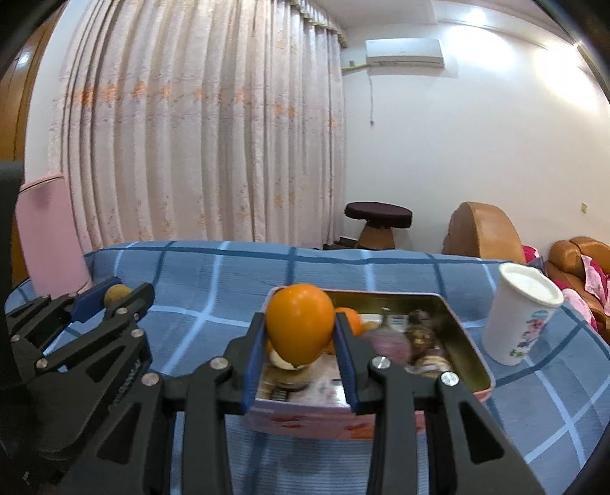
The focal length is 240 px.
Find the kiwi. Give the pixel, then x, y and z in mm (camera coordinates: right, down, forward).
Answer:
(116, 295), at (-126, 24, 126)

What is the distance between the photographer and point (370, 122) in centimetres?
205.0

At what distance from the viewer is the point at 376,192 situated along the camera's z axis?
233.3 centimetres

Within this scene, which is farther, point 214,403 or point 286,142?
point 286,142

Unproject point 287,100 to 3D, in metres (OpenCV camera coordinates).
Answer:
(-0.077, -1.183, 1.430)

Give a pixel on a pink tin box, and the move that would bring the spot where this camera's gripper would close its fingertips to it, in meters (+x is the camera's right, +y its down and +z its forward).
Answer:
[473,354], offset (0.152, 0.045, 0.020)

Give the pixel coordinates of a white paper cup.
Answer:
(520, 314)

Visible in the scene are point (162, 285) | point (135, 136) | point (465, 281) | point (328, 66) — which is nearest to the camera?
point (465, 281)

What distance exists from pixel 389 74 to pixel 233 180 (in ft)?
6.591

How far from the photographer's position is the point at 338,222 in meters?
2.518

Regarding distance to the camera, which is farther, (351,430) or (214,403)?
(351,430)

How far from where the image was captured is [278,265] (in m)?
0.311

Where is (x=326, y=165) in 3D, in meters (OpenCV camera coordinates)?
(0.272, -0.898, 2.070)

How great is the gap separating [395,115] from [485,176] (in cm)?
108.3

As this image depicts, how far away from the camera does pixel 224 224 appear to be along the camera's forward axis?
4.511 ft

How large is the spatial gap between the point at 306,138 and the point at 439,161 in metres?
1.305

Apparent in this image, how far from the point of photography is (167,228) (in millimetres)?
1039

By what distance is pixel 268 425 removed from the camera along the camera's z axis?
133 millimetres

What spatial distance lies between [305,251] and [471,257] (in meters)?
0.276

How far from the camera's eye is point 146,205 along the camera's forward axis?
2.906ft
